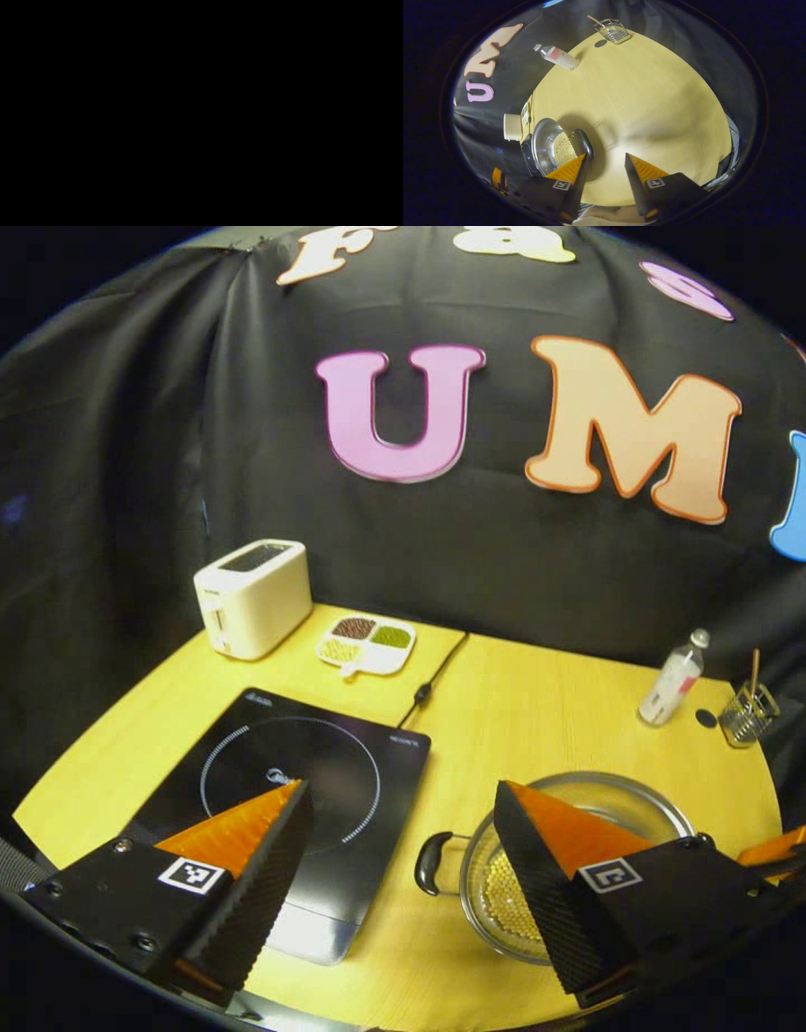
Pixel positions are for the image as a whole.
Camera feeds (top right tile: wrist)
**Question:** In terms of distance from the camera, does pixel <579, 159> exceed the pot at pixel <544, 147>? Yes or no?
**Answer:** no

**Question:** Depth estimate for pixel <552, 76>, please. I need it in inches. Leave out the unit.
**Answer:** 17.0

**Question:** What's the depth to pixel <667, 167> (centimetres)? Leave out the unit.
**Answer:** 15.7

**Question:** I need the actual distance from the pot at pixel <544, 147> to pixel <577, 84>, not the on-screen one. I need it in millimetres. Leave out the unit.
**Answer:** 297

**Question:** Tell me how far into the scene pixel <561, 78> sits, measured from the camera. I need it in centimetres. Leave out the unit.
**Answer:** 38.2

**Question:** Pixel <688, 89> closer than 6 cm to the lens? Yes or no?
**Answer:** no

